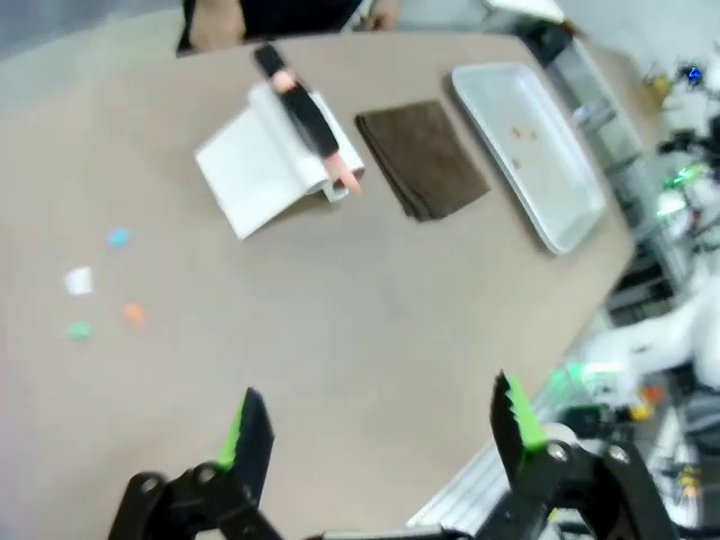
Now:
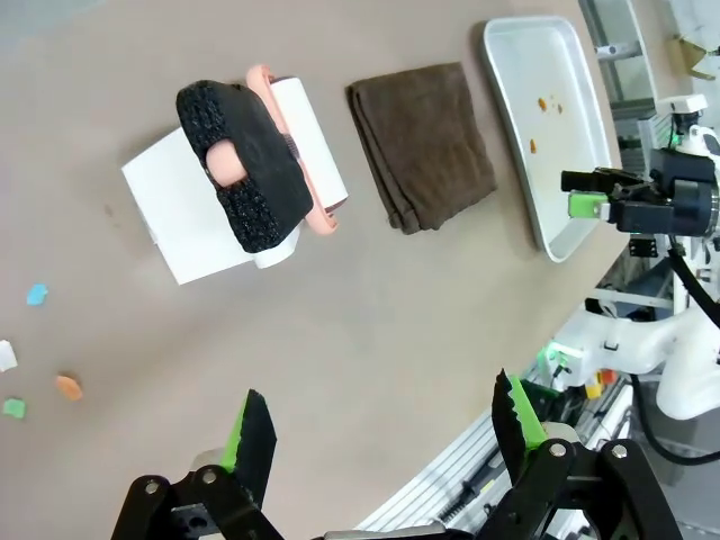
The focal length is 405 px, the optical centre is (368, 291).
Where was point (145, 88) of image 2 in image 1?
[211, 109]
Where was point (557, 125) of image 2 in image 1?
[533, 147]
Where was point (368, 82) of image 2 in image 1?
[370, 112]
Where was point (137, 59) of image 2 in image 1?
[204, 91]
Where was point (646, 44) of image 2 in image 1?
[616, 95]
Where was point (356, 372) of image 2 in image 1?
[394, 334]
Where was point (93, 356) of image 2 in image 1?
[161, 291]
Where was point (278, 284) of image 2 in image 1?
[318, 249]
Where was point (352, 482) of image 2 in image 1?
[406, 453]
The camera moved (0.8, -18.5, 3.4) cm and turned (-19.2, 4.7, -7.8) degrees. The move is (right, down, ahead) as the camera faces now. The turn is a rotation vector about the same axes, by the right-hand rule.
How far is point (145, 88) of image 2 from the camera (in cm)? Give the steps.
Same point in image 1: (211, 109)
Lens distortion: too large to triangulate
Depth by eye ≈ 25.9 cm
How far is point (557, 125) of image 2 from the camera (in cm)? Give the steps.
Same point in image 1: (533, 147)
Lens distortion: too large to triangulate
Depth by eye ≈ 58.3 cm
